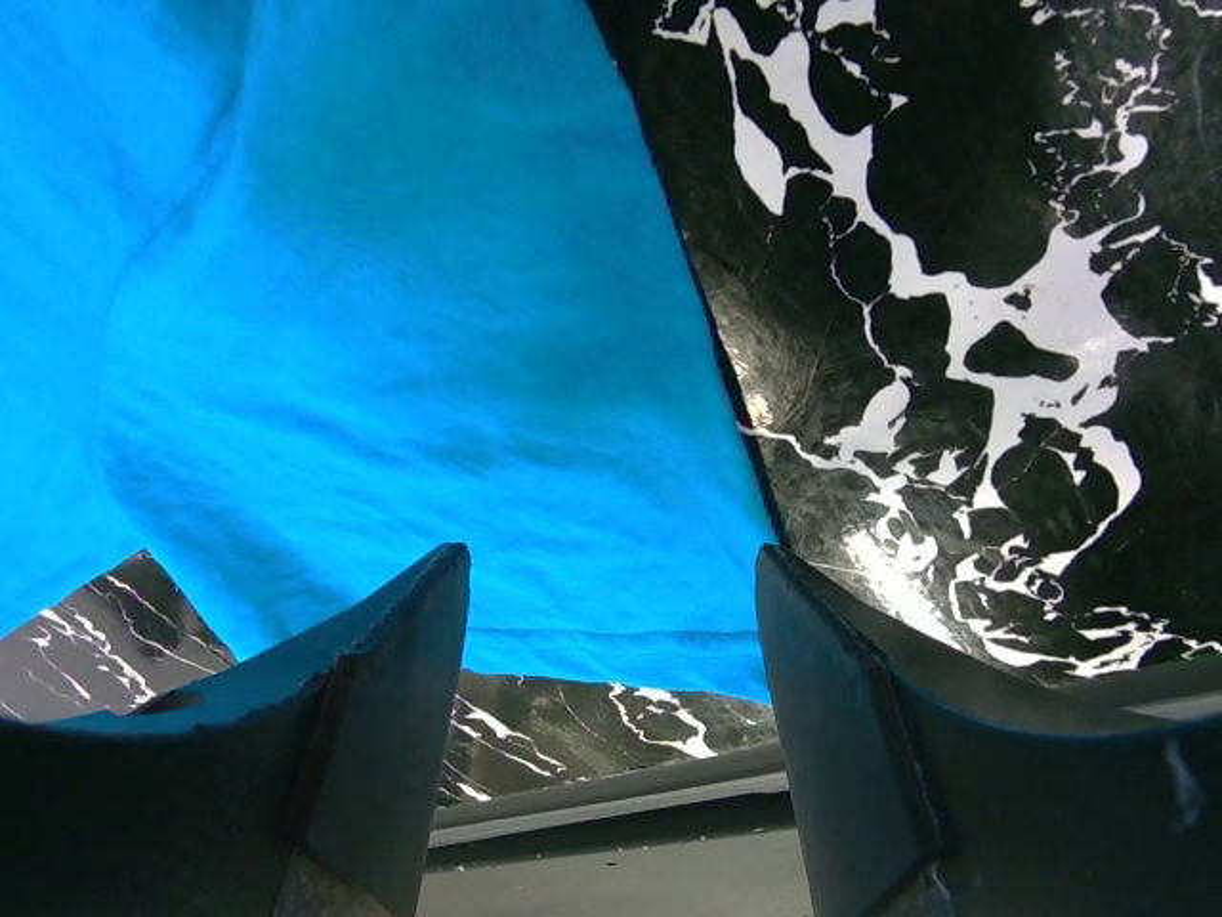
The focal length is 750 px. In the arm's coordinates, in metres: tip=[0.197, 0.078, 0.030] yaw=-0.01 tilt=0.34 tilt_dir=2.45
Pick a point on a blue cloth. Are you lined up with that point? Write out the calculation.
Blue cloth: at (350, 306)
Where the gripper would land: (634, 499)
Offset right in the picture ≈ -0.054 m
Offset up in the picture ≈ 0.043 m
Picture right, in the arm's axes = (cos(yaw), sin(yaw)) = (cos(-0.01), sin(-0.01)) = (1.000, -0.010)
Picture up, in the arm's axes = (-sin(yaw), cos(yaw)) = (0.010, 1.000)
Move = offset right * picture right + offset up * picture up = -0.054 * (1.000, -0.010) + 0.043 * (0.010, 1.000) = (-0.054, 0.044) m
Target = tip + move = (0.197, 0.078) + (-0.054, 0.044) = (0.143, 0.122) m
Length of the move = sqrt((-0.054)^2 + 0.044^2) = 0.070 m
Lined up (within 0.02 m)? 0.070 >= 0.02, so no
